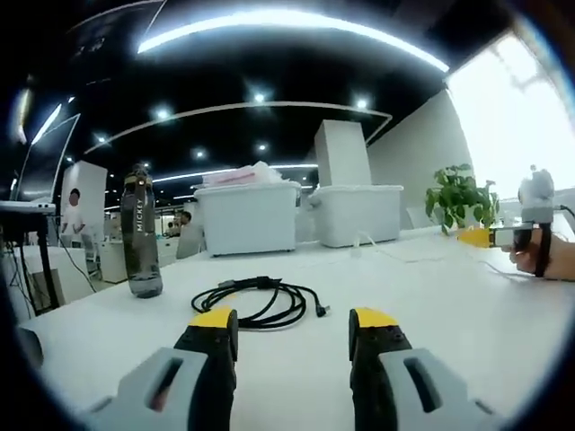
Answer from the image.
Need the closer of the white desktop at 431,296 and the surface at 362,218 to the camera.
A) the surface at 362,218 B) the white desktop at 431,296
B) the white desktop at 431,296
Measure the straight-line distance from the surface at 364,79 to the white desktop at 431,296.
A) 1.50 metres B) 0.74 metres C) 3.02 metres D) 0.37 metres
C) 3.02 metres
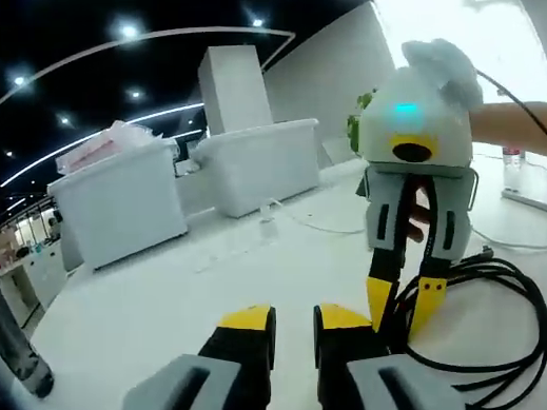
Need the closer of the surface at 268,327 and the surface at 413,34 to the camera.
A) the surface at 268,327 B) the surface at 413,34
A) the surface at 268,327
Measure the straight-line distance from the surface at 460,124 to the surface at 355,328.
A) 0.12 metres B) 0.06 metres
A) 0.12 metres
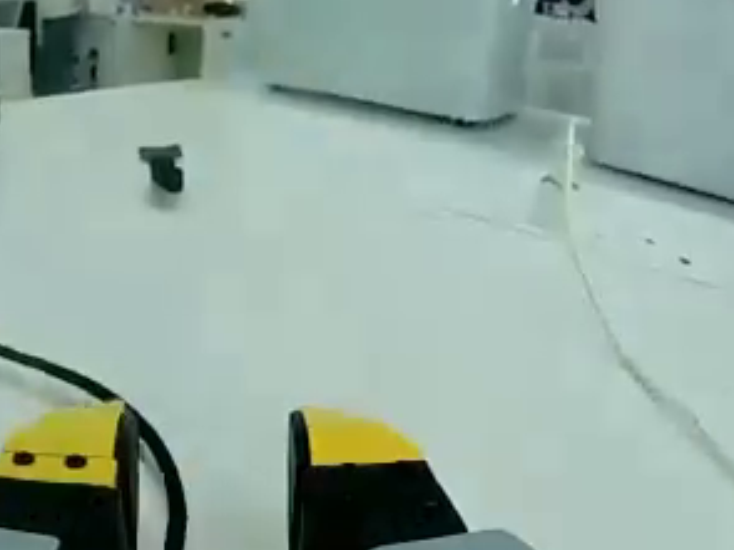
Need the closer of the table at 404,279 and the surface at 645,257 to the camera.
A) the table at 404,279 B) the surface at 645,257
A) the table at 404,279
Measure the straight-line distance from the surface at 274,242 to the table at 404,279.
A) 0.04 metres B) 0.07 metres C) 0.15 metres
B) 0.07 metres
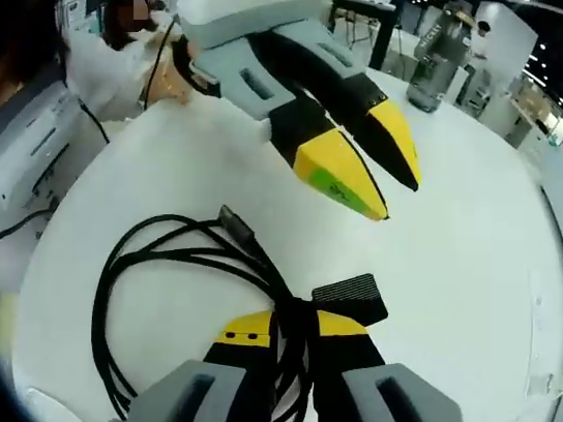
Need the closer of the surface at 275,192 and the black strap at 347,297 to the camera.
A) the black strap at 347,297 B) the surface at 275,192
A) the black strap at 347,297
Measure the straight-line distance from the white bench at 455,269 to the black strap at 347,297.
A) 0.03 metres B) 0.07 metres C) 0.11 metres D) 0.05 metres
C) 0.11 metres
